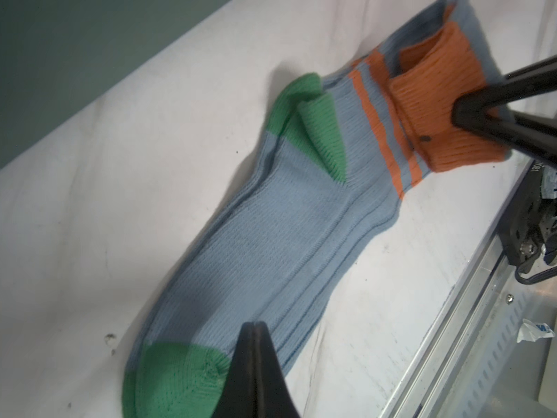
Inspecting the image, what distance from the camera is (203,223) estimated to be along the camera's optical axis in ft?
0.371

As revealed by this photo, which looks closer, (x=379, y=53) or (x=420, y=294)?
(x=379, y=53)

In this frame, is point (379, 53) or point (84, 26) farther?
point (379, 53)

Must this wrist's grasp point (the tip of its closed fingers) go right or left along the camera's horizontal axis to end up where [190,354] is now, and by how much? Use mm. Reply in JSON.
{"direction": "left", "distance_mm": 31}

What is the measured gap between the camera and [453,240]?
227 mm

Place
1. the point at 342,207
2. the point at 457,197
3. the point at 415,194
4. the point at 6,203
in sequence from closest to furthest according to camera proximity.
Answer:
the point at 6,203 → the point at 342,207 → the point at 415,194 → the point at 457,197

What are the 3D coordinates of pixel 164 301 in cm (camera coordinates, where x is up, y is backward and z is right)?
(-4.0, -10.5, -5.3)

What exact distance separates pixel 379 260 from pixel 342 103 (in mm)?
108

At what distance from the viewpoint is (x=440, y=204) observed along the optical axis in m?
0.213

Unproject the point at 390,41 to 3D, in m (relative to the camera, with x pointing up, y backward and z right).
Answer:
(0.095, -0.147, 0.067)

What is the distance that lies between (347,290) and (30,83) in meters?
0.191

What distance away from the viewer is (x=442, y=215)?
216 mm

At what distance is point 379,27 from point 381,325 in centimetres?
19.7

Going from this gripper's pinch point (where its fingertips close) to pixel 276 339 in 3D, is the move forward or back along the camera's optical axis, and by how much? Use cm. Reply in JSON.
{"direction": "forward", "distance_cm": 4.0}

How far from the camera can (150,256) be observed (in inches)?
4.06

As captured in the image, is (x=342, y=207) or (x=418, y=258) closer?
(x=342, y=207)

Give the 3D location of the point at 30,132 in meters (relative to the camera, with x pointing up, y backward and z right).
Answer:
(0.027, -0.079, -0.094)

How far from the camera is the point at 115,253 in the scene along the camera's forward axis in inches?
3.78

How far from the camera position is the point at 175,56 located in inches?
3.99

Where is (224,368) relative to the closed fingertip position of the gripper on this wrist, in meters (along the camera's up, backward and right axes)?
(-0.026, -0.023, -0.017)

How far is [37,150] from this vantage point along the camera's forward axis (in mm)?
80

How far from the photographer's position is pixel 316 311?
147 millimetres

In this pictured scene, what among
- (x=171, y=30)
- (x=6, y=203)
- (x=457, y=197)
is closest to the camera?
(x=6, y=203)

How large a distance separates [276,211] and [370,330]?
12.1 centimetres

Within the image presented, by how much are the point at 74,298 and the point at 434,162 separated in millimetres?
207

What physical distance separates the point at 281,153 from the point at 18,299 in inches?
4.91

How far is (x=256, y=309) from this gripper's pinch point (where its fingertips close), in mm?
29
